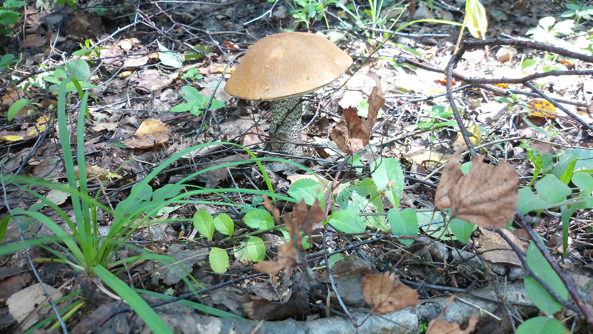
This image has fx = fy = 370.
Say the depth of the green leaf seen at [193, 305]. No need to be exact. 19 centimetres.
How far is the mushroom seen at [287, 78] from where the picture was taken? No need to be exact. 29 centimetres.
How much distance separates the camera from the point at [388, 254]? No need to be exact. 24 centimetres.
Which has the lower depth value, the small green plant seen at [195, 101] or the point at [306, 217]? The point at [306, 217].
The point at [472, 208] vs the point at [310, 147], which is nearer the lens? The point at [472, 208].
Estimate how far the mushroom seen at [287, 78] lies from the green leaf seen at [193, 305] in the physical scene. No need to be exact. 18 centimetres.
